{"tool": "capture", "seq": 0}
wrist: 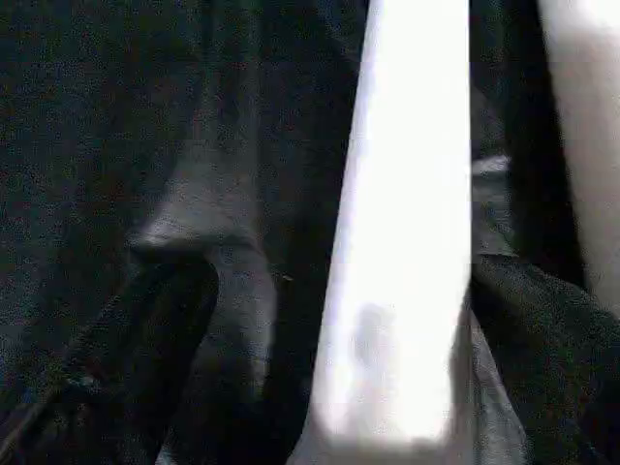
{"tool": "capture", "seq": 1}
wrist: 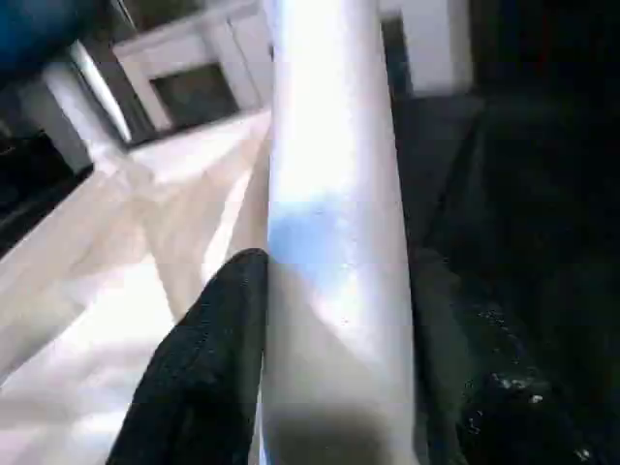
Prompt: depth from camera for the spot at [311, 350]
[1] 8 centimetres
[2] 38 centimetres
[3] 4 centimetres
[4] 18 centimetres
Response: [1] 8 centimetres

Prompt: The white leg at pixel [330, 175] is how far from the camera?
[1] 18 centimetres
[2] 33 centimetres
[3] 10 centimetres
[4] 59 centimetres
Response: [3] 10 centimetres

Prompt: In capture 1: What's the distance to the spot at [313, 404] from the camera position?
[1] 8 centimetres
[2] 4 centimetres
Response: [1] 8 centimetres

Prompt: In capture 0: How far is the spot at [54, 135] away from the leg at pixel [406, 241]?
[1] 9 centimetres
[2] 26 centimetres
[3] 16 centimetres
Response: [3] 16 centimetres

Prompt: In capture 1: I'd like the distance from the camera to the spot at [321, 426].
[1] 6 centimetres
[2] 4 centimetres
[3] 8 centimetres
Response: [3] 8 centimetres

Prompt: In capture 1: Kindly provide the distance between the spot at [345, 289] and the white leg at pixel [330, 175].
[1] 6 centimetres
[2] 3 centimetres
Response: [2] 3 centimetres

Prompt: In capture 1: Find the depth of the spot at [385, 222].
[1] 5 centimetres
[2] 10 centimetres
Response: [2] 10 centimetres

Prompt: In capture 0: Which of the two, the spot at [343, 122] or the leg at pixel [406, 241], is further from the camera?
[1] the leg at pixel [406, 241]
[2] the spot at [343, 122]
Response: [2] the spot at [343, 122]

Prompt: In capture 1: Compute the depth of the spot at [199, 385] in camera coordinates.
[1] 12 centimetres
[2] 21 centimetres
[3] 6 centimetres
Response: [3] 6 centimetres

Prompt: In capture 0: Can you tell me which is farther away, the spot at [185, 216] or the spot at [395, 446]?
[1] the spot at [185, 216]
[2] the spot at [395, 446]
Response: [1] the spot at [185, 216]

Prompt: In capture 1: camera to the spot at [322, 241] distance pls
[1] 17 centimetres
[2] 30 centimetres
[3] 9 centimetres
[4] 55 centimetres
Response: [3] 9 centimetres

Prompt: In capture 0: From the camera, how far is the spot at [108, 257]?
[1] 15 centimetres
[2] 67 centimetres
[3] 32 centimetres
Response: [1] 15 centimetres

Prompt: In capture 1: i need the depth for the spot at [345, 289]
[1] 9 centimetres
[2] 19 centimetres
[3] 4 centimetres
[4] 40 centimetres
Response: [1] 9 centimetres

